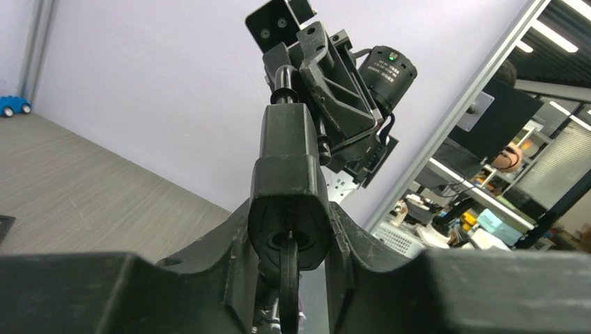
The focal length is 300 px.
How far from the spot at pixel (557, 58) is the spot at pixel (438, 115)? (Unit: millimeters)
4534 mm.
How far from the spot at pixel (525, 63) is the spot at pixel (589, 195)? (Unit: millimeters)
2060 mm.
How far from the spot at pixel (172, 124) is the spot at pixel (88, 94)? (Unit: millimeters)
235 mm.
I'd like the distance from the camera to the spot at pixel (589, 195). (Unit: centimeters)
416.0 cm.
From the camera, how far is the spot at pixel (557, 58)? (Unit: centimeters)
389.1 cm.
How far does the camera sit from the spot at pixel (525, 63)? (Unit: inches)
170.5 in.
